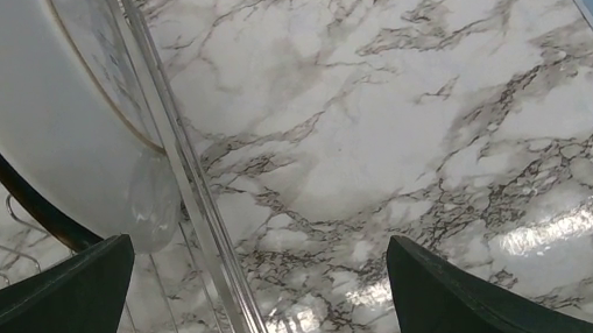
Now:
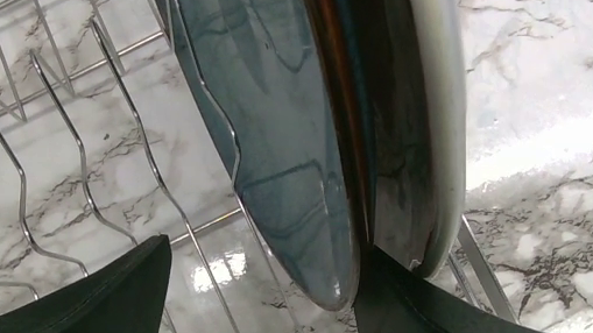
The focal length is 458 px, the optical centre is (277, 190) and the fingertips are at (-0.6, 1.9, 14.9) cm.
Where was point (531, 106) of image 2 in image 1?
[369, 137]
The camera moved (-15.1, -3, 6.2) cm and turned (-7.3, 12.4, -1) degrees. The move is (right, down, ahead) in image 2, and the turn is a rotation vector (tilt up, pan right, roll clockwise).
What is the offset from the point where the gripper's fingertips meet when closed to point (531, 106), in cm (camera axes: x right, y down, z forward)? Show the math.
Same point in image 1: (369, 137)
Lens distortion: small
Without the rotation = (369, 137) rotated by (7.3, -12.4, 1) degrees = (271, 79)
Shift in x = 271 - 531 = -260 px
Pixels from centre = 271 - 277 = -6 px
Depth = (focal length * move right - pixels from centre * move ahead) / shift = (458 * (-15.1) - (-6) * 6.2) / (-260) = (-6915.8 - (-37.2)) / (-260) = -6878.6 / (-260) = 26.5 cm
Right of the camera ~ 14.9 cm
Down from the camera ~ -4.9 cm
From the fingertips = (right, down, depth) - fingertips = (14.9, -4.9, 26.5) - (-0.6, 1.9, 14.9) = (15.5, -6.8, 11.6) cm
Would closing now pinch that exact spot? no
